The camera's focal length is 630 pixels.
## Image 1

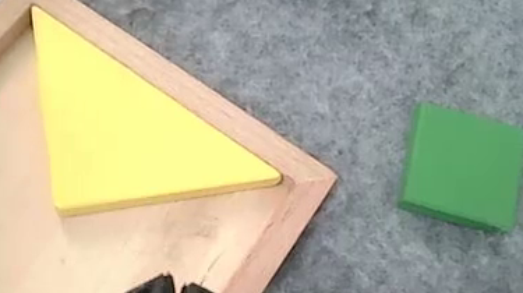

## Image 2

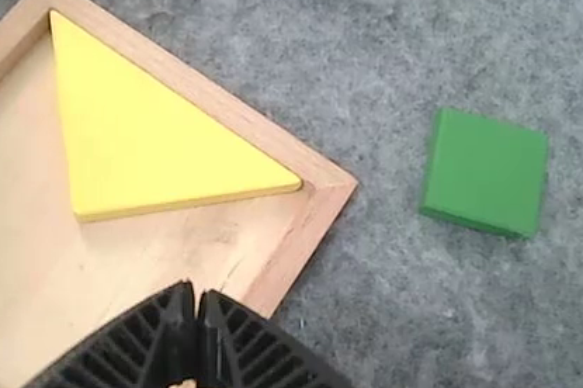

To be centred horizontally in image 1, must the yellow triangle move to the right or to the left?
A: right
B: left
A
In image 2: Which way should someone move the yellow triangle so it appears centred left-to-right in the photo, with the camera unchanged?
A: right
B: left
A
